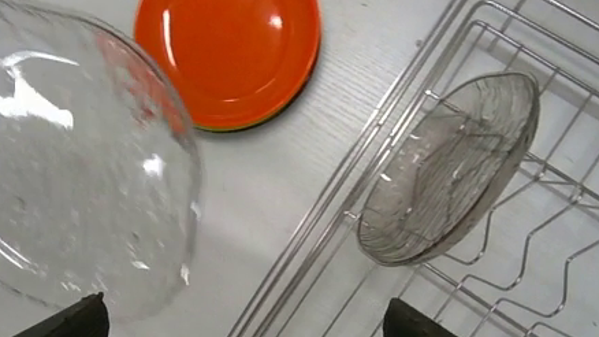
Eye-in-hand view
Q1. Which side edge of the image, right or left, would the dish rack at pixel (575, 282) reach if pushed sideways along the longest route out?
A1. Left.

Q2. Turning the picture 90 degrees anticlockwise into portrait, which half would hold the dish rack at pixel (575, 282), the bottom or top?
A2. Top.

